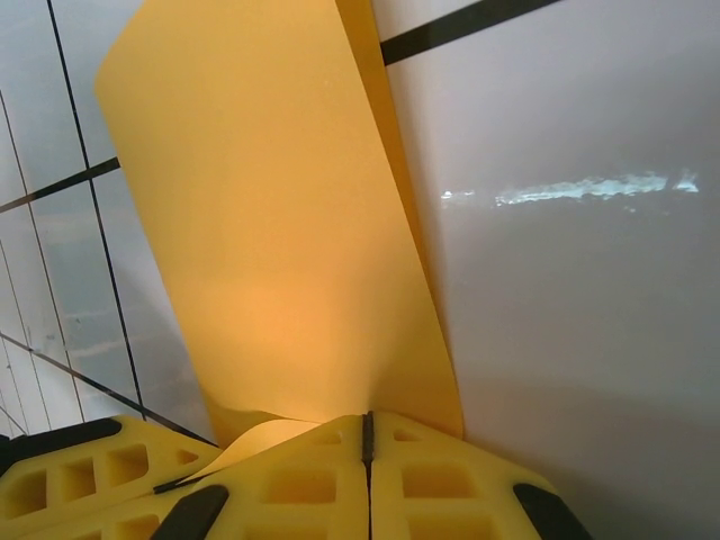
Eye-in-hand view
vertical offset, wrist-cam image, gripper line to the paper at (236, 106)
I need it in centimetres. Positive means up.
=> 6.2
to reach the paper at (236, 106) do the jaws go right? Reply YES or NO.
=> NO
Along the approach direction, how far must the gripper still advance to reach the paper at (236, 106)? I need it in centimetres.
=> 3.8
